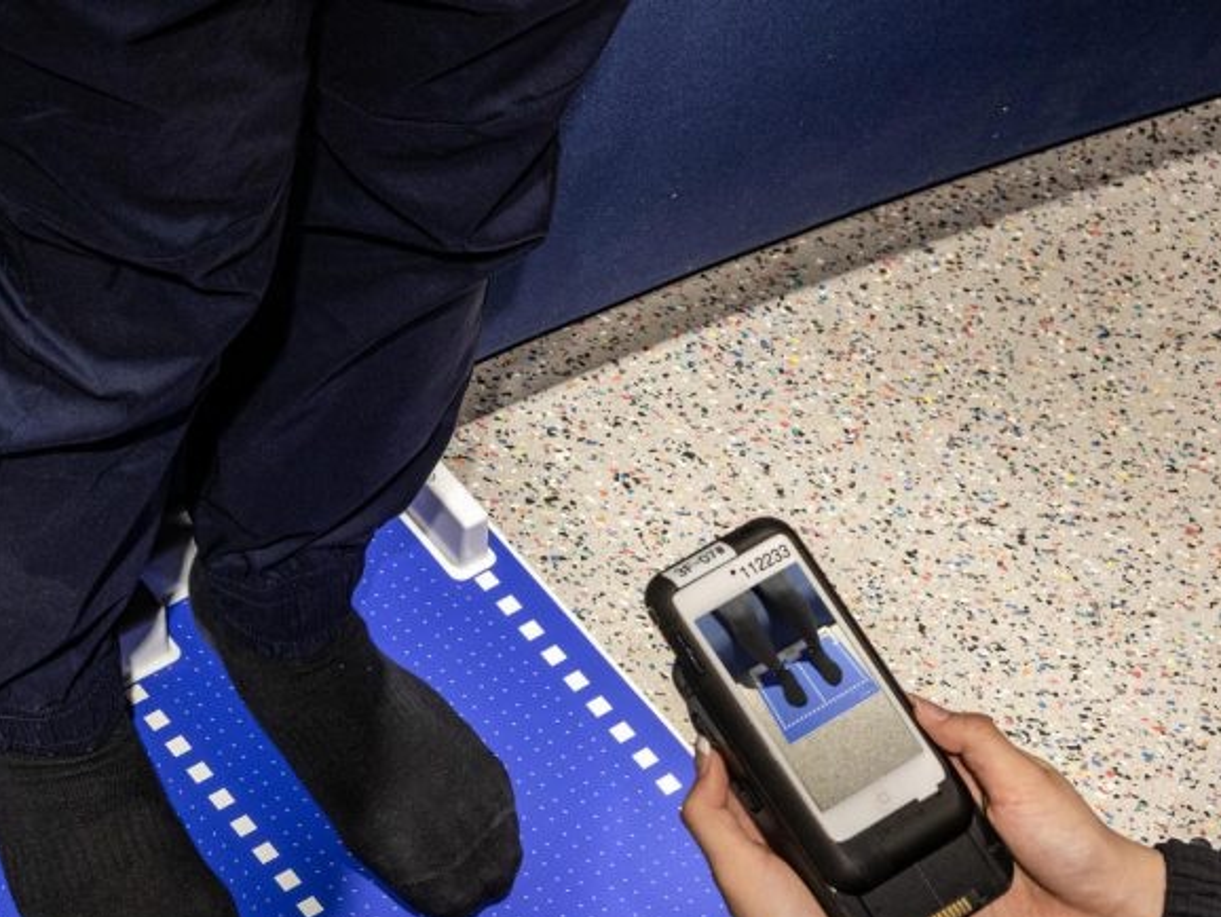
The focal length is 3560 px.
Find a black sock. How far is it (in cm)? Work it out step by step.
Position in the image: (383, 765)
Edges: (197, 571), (503, 892)
Size in pixels = √((503 - 197)² + (892 - 571)²) = 443 px
Real size ≈ 21.9 cm
Depth = focal length × real size / size in pixels = 3560 × 21.9 / 443 = 176.0 cm
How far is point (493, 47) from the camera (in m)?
1.444
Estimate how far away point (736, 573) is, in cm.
155.0
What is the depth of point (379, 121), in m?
1.479
